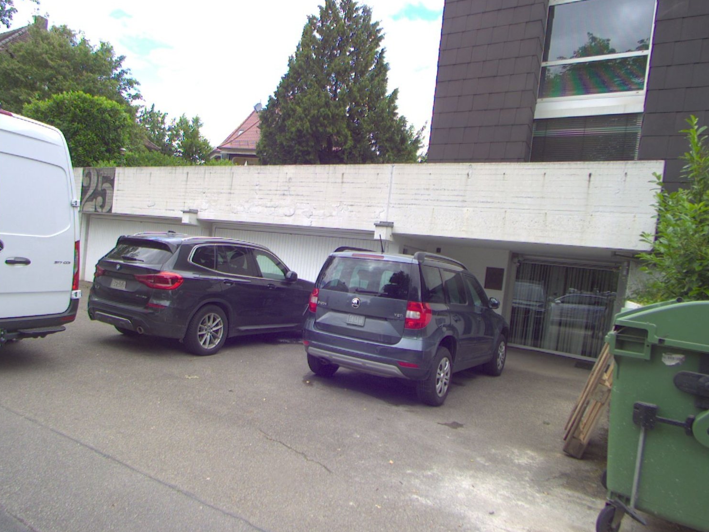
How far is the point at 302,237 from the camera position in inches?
438

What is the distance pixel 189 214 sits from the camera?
1169 cm

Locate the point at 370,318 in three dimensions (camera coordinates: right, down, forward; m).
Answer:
(0.16, 0.56, 5.28)

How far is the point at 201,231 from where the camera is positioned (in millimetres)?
12587

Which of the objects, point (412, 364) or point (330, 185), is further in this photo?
point (330, 185)

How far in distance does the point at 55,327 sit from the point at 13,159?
1.76 m

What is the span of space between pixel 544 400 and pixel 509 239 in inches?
120

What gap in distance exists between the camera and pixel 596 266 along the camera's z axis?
33.9ft

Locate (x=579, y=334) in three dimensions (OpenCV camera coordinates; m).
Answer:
(4.83, 1.43, 10.54)

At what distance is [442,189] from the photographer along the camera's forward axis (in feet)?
29.6

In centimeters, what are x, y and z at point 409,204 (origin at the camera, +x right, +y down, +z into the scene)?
(106, -113, 930)

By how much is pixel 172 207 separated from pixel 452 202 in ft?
24.5

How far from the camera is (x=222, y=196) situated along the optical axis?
452 inches

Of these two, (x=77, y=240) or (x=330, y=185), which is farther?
(x=330, y=185)

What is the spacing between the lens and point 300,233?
11.1 meters

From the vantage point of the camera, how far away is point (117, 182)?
1338 centimetres

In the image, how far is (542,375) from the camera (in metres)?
8.15

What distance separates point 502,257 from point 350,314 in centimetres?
622

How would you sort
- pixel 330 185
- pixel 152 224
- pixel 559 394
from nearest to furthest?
pixel 559 394, pixel 330 185, pixel 152 224

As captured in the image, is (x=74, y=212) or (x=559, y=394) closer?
(x=74, y=212)

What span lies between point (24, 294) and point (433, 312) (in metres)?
4.33

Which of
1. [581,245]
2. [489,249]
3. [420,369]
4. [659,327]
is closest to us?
[659,327]

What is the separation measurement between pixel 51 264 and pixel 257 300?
297 cm
